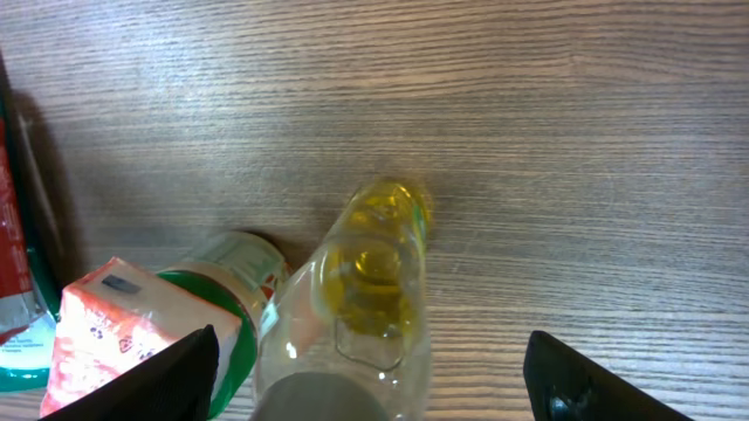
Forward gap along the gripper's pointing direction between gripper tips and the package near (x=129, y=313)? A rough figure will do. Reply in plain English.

Looking down the gripper's axis, the fingertips are behind the package near (x=129, y=313) by 2 centimetres.

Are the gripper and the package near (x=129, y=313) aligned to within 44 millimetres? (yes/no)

No

